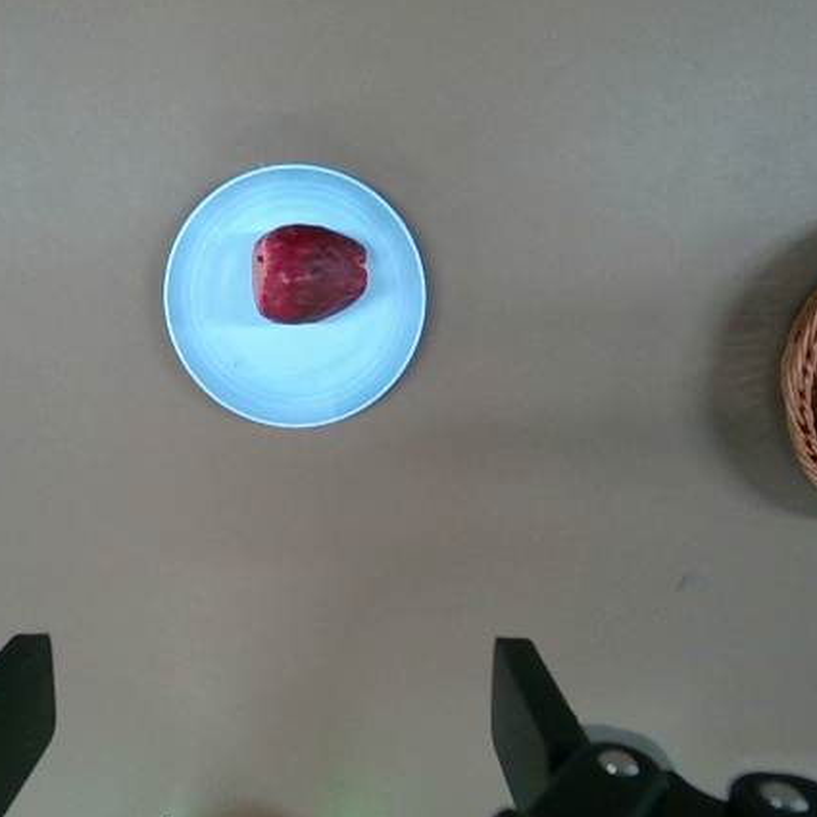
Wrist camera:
the blue plate at (316, 373) measured width (cm): 19.9
depth at the blue plate at (316, 373) (cm): 59.5
